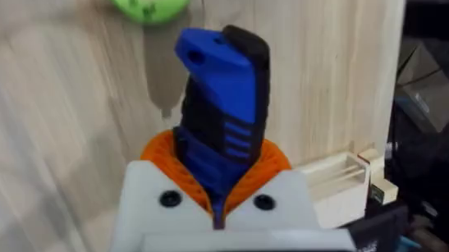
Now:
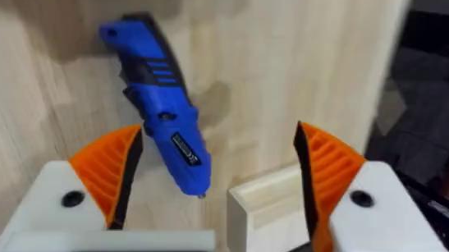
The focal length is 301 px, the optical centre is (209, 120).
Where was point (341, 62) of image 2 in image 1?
[349, 72]
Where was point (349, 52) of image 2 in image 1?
[355, 64]
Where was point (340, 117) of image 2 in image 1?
[355, 119]
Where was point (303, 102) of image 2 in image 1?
[317, 108]
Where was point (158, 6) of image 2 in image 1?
hidden
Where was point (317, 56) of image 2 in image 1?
[325, 69]
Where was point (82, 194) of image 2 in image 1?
on the gripper
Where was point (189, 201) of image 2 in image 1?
hidden
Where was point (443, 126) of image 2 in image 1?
out of view
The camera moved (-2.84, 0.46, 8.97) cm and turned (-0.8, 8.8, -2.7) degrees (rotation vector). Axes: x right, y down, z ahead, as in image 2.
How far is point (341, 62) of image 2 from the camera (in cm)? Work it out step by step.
In image 1: (349, 72)
Lens distortion: small
With the camera's turn undone = (349, 72) rotated by (0.8, -8.8, 2.7) degrees = (298, 76)
Disparity in x = 298 − 341 = -43 px
Pixels from centre = 298 − 209 = 89 px
Depth = (focal length × move right − pixels from centre × move ahead) ÷ disparity = (301 × (-2.84) − 89 × 8.97) ÷ (-43) = (-854.84 − 798.33) ÷ (-43) = -1653.17 ÷ (-43) = 38.4 cm
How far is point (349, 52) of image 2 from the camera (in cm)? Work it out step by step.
In image 1: (355, 64)
Lens distortion: small
With the camera's turn undone = (355, 64) rotated by (0.8, -8.8, 2.7) degrees = (304, 69)
Disparity in x = 304 − 349 = -45 px
Pixels from centre = 304 − 209 = 95 px
Depth = (focal length × move right − pixels from centre × move ahead) ÷ disparity = (301 × (-2.84) − 95 × 8.97) ÷ (-45) = (-854.84 − 852.15) ÷ (-45) = -1706.99 ÷ (-45) = 37.9 cm
